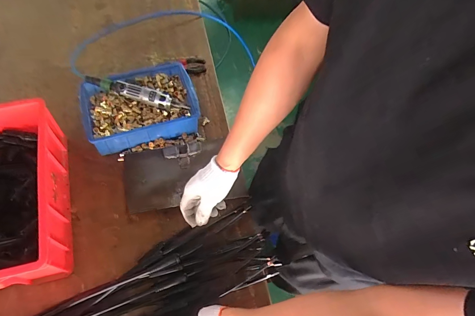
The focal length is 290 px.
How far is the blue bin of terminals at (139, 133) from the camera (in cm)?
80.4
